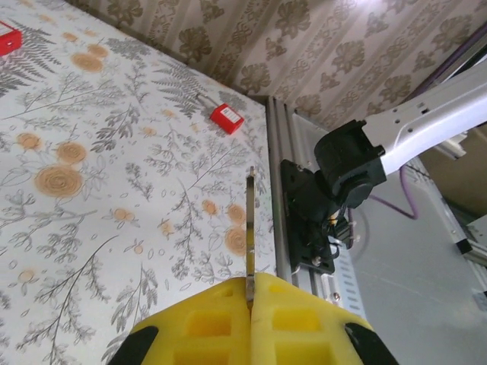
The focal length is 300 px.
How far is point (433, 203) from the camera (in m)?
0.78
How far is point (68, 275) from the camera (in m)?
0.24
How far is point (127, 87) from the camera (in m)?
0.43
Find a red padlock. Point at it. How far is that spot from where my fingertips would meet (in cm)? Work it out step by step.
Where the fingertips would meet: at (251, 291), depth: about 9.4 cm
Red padlock: at (224, 115), depth: about 47.9 cm
Ahead = object depth - fingertip depth = 47.9 - 9.4 = 38.5 cm
Right of the fingertips: about -3.7 cm
Down from the fingertips: about -14.3 cm
Total distance = sqrt(ahead^2 + right^2 + down^2) = sqrt(38.5^2 + (-3.7)^2 + (-14.3)^2) = 41.2 cm
